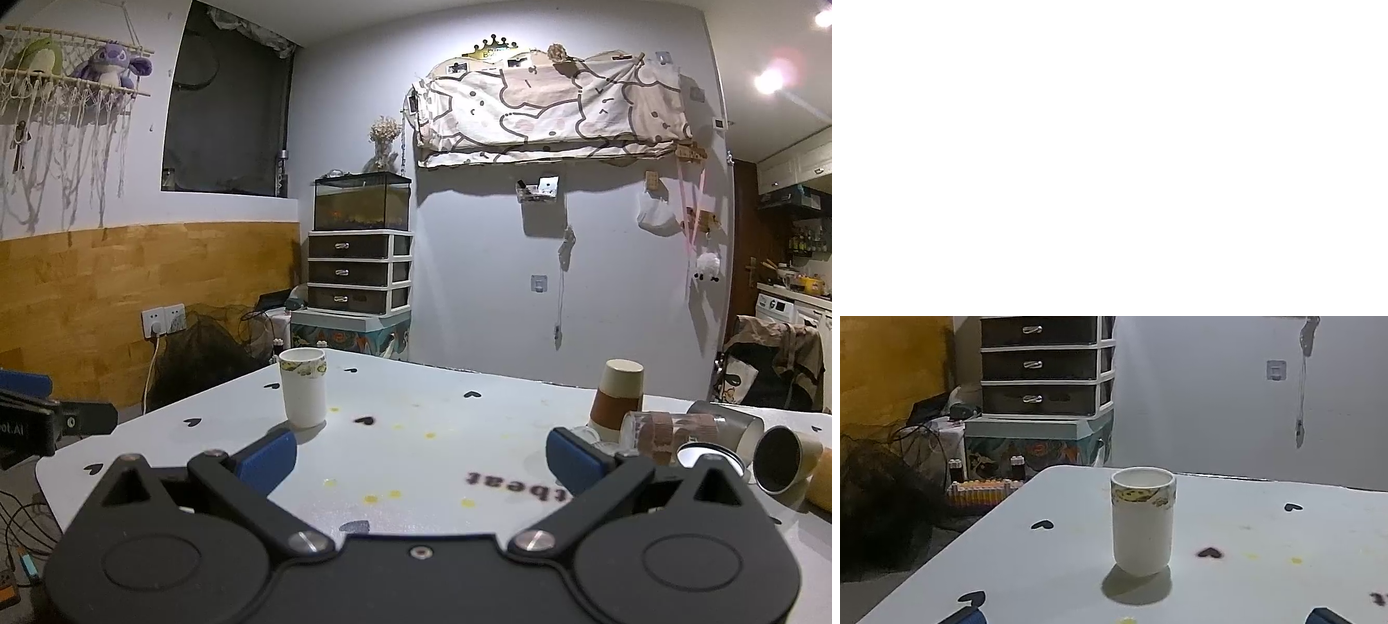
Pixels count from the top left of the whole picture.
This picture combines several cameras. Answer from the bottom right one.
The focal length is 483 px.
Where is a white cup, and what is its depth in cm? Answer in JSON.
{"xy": [1142, 521], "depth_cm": 46.0}
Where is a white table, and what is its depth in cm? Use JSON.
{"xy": [1211, 610], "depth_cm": 43.7}
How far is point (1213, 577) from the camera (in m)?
0.494
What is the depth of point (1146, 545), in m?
0.473
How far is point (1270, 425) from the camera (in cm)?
131.5
